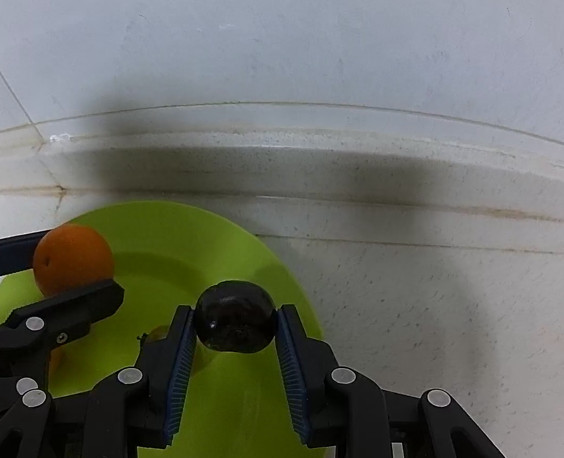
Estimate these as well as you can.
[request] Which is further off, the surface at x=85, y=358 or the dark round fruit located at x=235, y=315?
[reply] The surface at x=85, y=358.
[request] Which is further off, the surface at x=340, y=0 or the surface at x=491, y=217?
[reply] The surface at x=491, y=217.
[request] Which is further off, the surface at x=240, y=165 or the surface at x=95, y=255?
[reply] The surface at x=240, y=165.
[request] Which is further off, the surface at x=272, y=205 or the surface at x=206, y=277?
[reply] The surface at x=272, y=205.
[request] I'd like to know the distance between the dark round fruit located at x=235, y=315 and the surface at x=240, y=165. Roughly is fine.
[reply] 105 mm.
